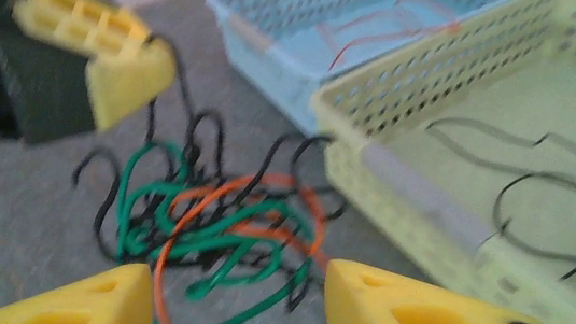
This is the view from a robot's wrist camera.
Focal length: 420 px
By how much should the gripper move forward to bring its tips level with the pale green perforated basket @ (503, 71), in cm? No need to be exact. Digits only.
30

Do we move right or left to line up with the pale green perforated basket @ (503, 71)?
right

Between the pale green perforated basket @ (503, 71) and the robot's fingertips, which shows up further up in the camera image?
the pale green perforated basket @ (503, 71)

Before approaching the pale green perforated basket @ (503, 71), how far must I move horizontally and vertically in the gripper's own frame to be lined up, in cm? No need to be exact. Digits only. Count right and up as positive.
[25, -6]

